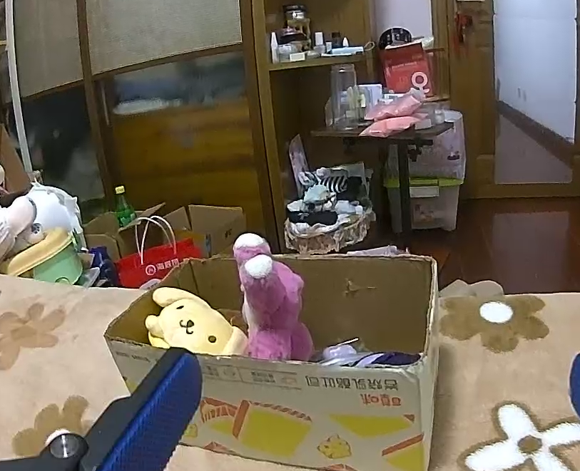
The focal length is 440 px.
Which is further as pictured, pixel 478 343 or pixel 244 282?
pixel 478 343

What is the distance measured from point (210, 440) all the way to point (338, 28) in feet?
4.759

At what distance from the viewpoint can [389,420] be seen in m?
0.254

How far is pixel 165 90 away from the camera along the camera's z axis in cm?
153.2

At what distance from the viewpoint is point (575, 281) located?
121.7 cm

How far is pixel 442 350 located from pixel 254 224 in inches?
48.99

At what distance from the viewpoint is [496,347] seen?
0.378 m

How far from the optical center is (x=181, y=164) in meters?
1.612

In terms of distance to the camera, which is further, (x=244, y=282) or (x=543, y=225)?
(x=543, y=225)

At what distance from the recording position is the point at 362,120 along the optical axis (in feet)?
4.238

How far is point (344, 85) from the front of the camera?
128.0 cm

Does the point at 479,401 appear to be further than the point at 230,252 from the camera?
No

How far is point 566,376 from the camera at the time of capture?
314 mm

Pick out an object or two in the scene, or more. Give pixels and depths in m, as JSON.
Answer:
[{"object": "big wooden wardrobe", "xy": [160, 1], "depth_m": 1.308}, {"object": "dark wood floor", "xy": [567, 242], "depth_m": 1.443}]

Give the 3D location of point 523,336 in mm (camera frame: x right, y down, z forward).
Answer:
(224, 102, 379)

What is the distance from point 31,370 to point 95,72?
1.329 metres

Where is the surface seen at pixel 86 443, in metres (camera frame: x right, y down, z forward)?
(-0.042, 0.039, 0.072)

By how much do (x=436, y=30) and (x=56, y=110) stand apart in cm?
167.2
